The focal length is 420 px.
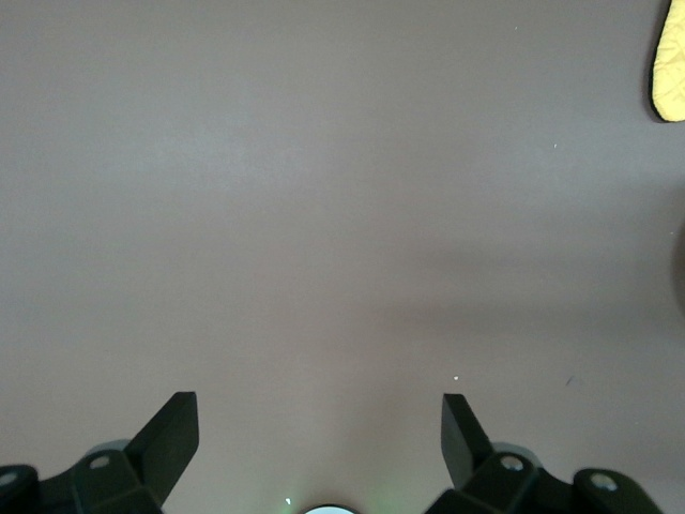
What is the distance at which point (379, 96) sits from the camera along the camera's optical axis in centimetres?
61.5

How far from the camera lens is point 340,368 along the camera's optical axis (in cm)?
68.3

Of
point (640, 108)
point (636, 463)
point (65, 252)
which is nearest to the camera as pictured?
point (640, 108)

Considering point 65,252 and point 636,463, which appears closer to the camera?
point 65,252

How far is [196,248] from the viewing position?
0.654 metres

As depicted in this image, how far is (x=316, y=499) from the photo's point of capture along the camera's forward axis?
0.721 meters

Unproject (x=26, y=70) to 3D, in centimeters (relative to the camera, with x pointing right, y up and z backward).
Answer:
(-47.8, 28.6, -61.6)

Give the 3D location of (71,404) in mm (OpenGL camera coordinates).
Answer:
(-467, -243, -699)

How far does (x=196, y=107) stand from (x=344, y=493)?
680mm

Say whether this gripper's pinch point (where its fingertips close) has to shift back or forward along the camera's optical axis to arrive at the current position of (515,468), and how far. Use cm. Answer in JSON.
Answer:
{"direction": "back", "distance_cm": 6.3}

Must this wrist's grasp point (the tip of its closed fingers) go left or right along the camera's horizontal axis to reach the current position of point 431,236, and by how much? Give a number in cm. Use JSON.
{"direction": "right", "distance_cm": 14.4}

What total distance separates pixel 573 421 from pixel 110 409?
0.783m

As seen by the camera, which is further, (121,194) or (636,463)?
(636,463)

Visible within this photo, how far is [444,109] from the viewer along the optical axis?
61.6 cm

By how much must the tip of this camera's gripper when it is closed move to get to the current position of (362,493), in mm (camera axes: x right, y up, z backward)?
(39, -341, -554)

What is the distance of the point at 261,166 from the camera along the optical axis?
63.3cm

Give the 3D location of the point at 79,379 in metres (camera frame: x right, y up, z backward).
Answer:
(-0.448, -0.199, -0.692)

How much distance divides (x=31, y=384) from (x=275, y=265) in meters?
0.468

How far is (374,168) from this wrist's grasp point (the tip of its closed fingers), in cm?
51.2

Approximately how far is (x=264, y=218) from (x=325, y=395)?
12.09 inches

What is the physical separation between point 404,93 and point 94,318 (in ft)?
1.993

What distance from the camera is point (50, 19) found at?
0.604m

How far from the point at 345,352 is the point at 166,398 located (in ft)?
1.027

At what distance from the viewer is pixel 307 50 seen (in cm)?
60.6

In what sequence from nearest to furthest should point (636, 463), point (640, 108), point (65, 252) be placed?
point (640, 108)
point (65, 252)
point (636, 463)

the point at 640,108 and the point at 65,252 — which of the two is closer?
the point at 640,108

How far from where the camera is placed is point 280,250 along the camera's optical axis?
2.141 ft
